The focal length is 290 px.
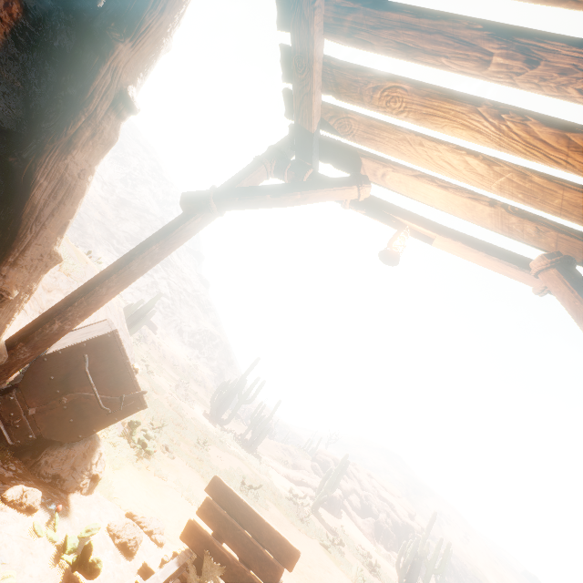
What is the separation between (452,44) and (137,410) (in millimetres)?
4608

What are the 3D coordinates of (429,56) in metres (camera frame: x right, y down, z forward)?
(1.11, -1.88, 2.34)

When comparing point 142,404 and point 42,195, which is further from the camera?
point 142,404

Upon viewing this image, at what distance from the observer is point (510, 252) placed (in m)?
3.01

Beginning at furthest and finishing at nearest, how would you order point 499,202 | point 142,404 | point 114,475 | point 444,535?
point 444,535, point 114,475, point 142,404, point 499,202

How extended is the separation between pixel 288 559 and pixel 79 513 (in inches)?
82.4

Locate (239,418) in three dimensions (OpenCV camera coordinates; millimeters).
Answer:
(-6014, 14590, 33469)

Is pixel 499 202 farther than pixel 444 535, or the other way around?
pixel 444 535

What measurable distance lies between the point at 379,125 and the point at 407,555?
62.6 feet

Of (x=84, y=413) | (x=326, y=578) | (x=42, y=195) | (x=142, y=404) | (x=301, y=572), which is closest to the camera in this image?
(x=42, y=195)

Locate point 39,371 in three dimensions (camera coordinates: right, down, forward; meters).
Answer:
(-2.52, 0.80, 2.92)

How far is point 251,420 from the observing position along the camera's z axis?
19.9 m

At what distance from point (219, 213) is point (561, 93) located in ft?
10.7

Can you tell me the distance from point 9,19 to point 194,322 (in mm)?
55249

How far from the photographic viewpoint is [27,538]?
6.85ft

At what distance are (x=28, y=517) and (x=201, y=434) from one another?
1138 cm

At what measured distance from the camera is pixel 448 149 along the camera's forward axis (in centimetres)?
279

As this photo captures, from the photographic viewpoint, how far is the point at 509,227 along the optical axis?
2988 millimetres

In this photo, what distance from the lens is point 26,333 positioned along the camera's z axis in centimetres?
272

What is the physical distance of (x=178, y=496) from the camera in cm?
583

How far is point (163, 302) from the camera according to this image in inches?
1934

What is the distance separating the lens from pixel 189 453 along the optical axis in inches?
368

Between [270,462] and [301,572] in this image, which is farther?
[270,462]
